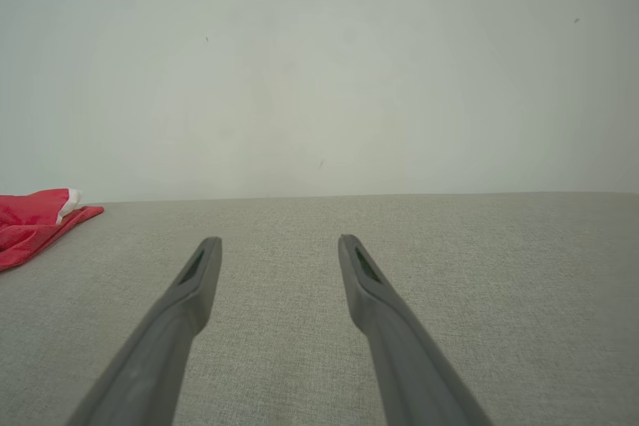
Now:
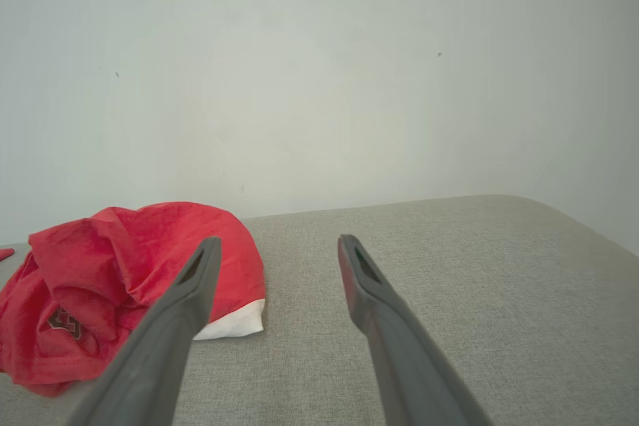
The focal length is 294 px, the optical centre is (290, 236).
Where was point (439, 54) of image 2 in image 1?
[576, 20]
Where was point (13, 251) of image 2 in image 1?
[103, 209]
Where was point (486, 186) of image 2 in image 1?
[609, 183]
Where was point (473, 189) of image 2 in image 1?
[592, 185]
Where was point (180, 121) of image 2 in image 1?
[266, 89]
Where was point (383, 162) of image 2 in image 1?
[487, 145]
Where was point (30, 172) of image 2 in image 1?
[117, 135]
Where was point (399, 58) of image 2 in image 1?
[526, 23]
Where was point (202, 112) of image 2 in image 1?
[290, 80]
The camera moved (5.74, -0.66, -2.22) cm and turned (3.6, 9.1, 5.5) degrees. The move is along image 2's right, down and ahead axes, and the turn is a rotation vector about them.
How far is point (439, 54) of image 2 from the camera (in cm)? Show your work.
Match in image 1: (576, 20)
Lens distortion: too large to triangulate
Estimated depth ~ 49.4 cm
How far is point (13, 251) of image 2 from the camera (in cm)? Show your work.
Match in image 1: (103, 209)
Lens distortion: too large to triangulate
Estimated depth ~ 47.0 cm
